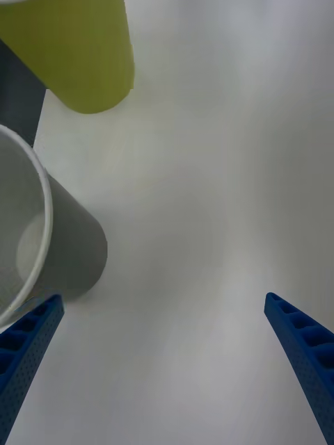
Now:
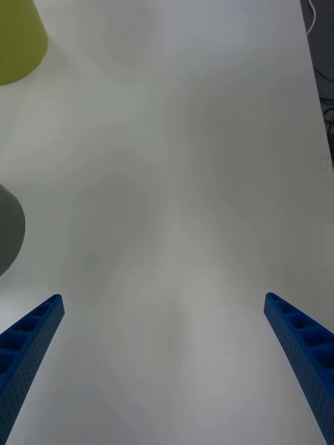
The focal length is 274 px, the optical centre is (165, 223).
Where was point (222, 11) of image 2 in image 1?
[305, 62]
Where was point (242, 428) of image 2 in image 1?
out of view
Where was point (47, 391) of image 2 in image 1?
[118, 395]
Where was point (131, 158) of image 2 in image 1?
[205, 201]
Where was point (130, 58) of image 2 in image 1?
[212, 100]
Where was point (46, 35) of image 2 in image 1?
[134, 67]
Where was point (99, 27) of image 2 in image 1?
[185, 64]
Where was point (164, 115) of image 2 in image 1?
[239, 164]
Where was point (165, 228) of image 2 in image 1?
[230, 272]
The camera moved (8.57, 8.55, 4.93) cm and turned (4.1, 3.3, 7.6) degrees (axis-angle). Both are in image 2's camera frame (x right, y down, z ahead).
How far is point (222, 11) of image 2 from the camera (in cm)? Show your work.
Match in image 1: (305, 62)
Lens distortion: too large to triangulate
Depth ≈ 46.5 cm
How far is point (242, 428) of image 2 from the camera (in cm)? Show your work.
Match in image 1: out of view, so can't triangulate
Depth ≈ 29.5 cm
